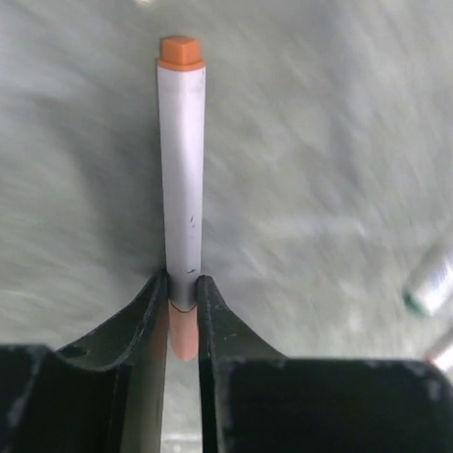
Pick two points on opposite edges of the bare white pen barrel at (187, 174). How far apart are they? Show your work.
True size ≈ 1.2 cm
Edges: (162, 174), (202, 174)
Size in the image = 202 - 162 = 40 px
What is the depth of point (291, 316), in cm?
18.7
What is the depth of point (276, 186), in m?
0.142
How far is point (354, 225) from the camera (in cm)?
16.3
